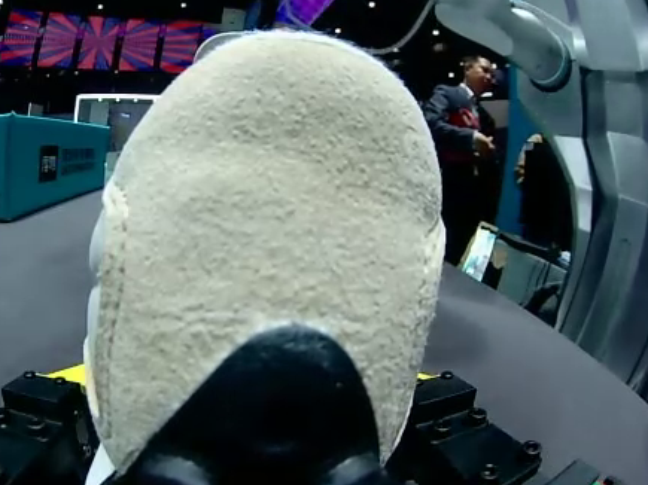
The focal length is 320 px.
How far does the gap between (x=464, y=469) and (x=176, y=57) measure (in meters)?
5.516

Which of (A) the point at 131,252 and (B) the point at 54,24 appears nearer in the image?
(A) the point at 131,252

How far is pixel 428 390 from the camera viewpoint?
0.076m

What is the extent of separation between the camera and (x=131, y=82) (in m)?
3.790

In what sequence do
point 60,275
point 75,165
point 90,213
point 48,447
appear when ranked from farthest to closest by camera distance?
point 75,165
point 90,213
point 60,275
point 48,447

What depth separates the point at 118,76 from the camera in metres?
3.648

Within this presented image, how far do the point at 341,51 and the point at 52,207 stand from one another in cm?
50.1

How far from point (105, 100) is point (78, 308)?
515.9 centimetres

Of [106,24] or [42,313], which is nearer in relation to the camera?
[42,313]

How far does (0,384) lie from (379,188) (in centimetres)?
16.1

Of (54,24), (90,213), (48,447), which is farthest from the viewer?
(54,24)

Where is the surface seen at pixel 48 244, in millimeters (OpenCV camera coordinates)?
(-267, 1, 223)

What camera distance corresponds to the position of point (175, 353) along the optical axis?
0.138 feet

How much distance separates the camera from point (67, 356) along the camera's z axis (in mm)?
108

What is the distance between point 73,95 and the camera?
10.934 feet

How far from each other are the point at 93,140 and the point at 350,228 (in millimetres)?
637

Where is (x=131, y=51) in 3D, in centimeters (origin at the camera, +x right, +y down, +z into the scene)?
(-283.2, -312.5, 362.8)

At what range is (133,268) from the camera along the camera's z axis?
4.2 centimetres

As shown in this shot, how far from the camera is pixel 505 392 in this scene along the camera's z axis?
161 millimetres

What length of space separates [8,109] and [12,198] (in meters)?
5.513

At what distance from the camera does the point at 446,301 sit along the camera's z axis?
0.301m

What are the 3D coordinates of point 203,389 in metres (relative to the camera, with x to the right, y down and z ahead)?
(-0.017, 0.023, 0.042)

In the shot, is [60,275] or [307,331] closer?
[307,331]
